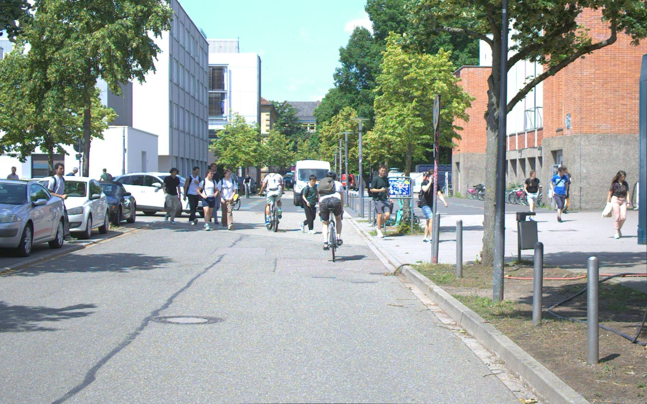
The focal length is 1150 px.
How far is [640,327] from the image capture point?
1077 cm

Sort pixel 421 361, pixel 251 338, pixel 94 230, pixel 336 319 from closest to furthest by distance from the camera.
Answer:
1. pixel 421 361
2. pixel 251 338
3. pixel 336 319
4. pixel 94 230

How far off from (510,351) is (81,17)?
2435 centimetres

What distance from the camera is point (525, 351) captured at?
9515 millimetres

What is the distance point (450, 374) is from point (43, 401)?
10.4 ft

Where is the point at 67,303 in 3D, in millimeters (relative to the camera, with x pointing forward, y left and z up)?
(14059, 3090, -1283)

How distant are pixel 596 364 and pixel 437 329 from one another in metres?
3.36

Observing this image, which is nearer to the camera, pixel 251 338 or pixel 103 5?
pixel 251 338

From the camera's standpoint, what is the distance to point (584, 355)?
358 inches

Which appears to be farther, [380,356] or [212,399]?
[380,356]

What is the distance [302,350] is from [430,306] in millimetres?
4062

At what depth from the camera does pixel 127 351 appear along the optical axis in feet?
33.2

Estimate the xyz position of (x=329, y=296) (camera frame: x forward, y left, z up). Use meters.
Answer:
(15.13, -0.11, -1.29)

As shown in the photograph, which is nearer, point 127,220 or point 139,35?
point 139,35

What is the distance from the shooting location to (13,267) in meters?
18.4

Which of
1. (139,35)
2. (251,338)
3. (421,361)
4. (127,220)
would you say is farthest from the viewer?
(127,220)

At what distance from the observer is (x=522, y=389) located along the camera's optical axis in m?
8.62

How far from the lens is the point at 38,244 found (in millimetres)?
20939

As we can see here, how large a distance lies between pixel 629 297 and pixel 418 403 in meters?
6.20

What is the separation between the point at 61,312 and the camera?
1301 centimetres

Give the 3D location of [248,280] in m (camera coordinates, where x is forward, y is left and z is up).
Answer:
(17.54, 1.10, -1.25)

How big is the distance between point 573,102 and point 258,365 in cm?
4251

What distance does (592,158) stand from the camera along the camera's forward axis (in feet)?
152
